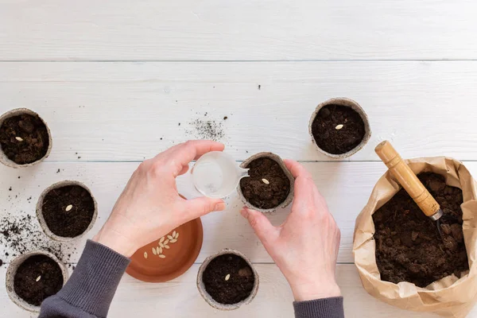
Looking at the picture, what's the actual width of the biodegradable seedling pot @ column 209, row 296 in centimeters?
Approx. 6.9 cm.
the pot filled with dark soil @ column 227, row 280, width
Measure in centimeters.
Approx. 7.1 cm.
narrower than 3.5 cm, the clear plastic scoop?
No.
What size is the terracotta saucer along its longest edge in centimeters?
Approx. 10.1 cm.
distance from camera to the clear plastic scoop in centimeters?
Approx. 78.1 cm.
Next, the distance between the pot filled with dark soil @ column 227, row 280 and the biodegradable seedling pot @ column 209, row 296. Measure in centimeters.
Approx. 3.1 cm.
